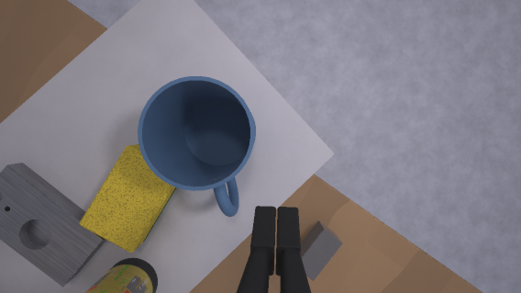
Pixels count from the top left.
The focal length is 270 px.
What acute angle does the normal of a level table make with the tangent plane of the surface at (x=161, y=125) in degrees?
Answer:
0 degrees
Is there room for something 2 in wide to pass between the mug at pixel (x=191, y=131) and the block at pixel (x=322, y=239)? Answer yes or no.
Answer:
yes
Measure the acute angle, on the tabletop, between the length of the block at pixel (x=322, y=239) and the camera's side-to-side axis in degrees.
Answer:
51 degrees
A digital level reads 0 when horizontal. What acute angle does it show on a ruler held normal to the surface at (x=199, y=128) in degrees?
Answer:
90 degrees
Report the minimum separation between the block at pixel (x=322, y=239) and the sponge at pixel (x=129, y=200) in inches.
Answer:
6 in
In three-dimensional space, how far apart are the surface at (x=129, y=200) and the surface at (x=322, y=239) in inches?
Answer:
8 in
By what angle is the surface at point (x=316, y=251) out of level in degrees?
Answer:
0 degrees
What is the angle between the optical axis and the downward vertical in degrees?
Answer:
4 degrees
